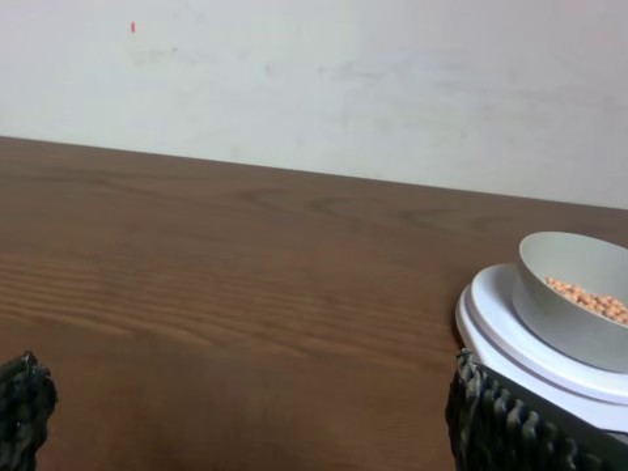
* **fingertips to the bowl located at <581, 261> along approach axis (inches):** 9.0
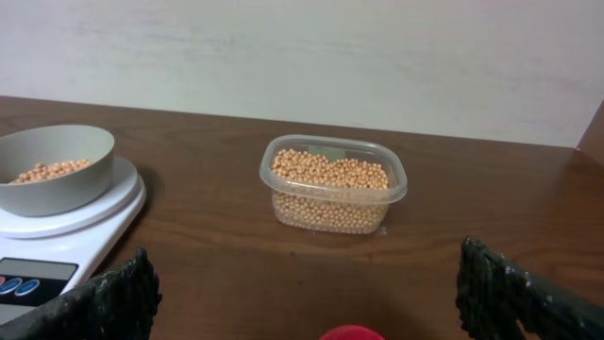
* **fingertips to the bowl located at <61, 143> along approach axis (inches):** 9.8
